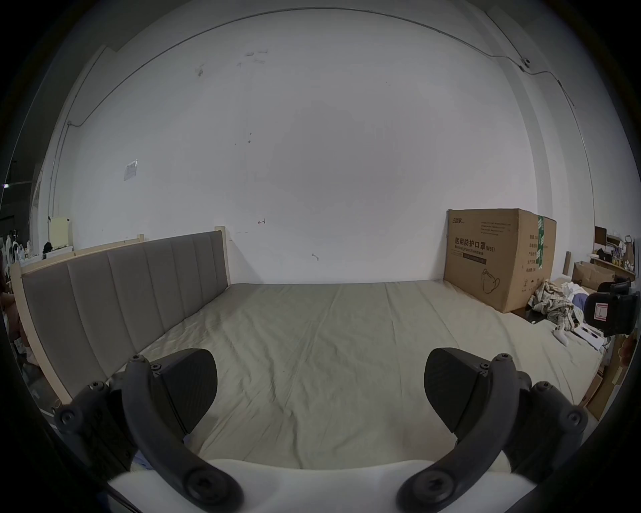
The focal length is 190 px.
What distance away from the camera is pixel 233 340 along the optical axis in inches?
21.68

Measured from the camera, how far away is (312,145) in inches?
40.47

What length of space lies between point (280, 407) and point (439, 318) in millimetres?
677

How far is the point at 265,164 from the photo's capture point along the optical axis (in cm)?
105.5

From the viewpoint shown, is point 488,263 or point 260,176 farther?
point 260,176

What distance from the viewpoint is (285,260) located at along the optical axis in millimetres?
1166

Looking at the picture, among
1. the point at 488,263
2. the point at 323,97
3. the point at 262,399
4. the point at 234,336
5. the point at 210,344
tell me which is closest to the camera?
the point at 262,399

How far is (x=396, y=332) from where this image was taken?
0.597 metres

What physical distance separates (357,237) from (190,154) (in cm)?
133.2

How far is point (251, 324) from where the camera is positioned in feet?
2.198

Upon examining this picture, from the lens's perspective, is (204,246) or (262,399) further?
(204,246)

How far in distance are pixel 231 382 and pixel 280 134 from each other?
1.261 metres

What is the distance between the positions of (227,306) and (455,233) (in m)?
1.405

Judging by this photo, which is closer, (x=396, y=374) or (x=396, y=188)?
(x=396, y=374)

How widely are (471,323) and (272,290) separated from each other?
1006 millimetres

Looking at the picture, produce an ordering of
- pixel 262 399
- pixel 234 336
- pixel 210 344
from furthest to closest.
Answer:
pixel 234 336 → pixel 210 344 → pixel 262 399

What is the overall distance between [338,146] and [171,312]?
1.223 metres

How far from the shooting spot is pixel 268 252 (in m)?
1.158

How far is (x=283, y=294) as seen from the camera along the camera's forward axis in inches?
38.85

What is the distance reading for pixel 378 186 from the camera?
107.5 cm

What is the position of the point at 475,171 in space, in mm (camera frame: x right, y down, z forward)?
(1158, -638, 1008)

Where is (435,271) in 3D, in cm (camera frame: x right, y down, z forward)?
(80.7, 9.8, 117.8)

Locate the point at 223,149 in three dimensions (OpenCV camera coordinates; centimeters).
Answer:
(-65.0, -72.2, 103.0)
